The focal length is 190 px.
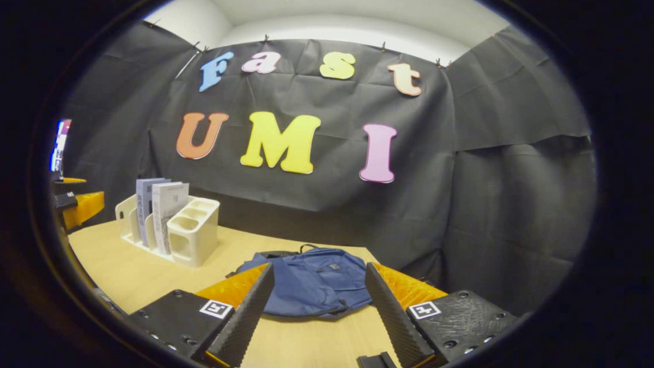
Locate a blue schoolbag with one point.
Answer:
[314,280]

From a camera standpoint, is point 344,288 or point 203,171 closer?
point 344,288

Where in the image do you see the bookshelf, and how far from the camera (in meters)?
[193, 232], 0.358 meters

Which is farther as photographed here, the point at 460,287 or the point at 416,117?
the point at 416,117

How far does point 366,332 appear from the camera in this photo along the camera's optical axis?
0.257 meters

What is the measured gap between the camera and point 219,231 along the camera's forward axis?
0.733m

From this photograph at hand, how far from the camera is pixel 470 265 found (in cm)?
51.8

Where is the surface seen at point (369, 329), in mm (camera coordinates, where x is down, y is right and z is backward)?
(337, 94, -267)

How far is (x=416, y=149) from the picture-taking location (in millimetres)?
805

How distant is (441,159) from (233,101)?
1.093m

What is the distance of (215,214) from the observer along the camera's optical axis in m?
0.515

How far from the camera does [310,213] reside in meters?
0.806

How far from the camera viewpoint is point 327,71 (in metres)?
0.857

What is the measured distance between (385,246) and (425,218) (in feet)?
0.797

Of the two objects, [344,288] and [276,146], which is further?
[276,146]

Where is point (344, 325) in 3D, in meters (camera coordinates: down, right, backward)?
(0.328, 0.041, -0.280)

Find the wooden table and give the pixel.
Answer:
[127,266]

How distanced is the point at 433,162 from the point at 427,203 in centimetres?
21.5

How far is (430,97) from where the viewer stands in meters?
0.777

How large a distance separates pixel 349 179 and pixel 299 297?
585mm
